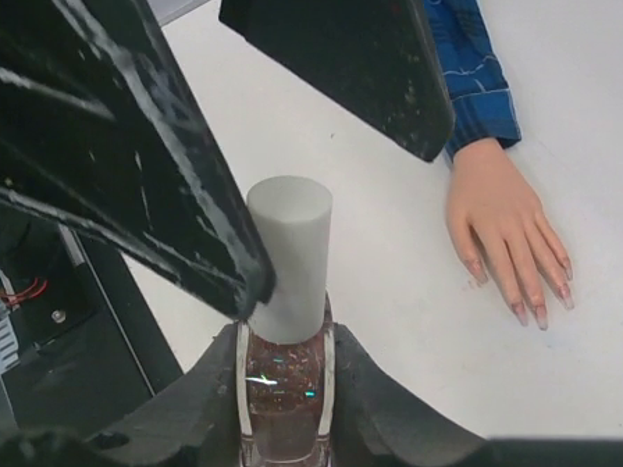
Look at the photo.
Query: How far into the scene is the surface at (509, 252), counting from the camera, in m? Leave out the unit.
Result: 0.511
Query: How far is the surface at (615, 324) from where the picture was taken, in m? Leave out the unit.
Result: 0.493
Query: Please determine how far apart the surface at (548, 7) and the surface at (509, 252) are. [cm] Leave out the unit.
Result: 34.7
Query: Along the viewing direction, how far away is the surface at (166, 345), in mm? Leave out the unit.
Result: 531
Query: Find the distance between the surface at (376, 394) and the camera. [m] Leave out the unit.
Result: 0.093
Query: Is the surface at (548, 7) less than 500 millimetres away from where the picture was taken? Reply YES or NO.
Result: NO.
